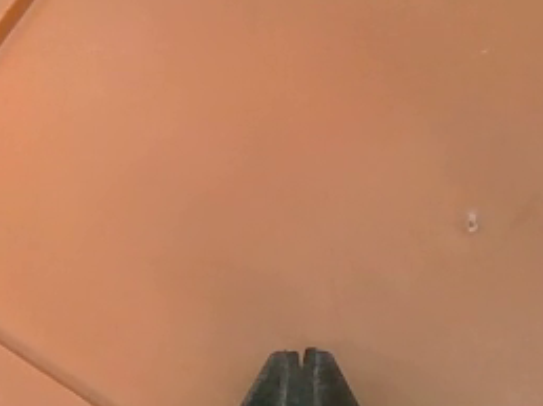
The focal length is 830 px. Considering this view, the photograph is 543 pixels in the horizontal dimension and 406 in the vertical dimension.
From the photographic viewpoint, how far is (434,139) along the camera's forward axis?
0.159 metres

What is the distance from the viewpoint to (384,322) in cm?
14.9

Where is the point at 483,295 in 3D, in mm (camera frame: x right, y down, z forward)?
(39, 17, 148)

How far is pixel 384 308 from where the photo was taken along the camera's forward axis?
15.0 cm

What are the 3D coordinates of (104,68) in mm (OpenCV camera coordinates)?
(-34, -27, 173)

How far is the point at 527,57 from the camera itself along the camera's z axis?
162 mm

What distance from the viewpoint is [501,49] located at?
164 mm

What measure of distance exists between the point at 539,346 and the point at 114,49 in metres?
0.103

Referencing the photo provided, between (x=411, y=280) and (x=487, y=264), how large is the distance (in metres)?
0.014

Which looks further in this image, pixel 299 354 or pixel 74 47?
pixel 74 47

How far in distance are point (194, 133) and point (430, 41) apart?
0.165 feet

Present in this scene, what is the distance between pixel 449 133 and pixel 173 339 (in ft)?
0.214

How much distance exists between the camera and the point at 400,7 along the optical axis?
169mm

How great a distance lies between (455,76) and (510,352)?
2.16 inches

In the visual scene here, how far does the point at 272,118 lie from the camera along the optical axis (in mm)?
165

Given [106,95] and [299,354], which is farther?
[106,95]

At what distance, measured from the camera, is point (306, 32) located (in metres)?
0.170

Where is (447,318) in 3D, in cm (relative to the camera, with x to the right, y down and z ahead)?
(3.2, 2.1, 14.8)

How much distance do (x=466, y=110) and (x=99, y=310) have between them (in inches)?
3.14

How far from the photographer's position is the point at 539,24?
164mm

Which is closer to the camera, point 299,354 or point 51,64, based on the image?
point 299,354
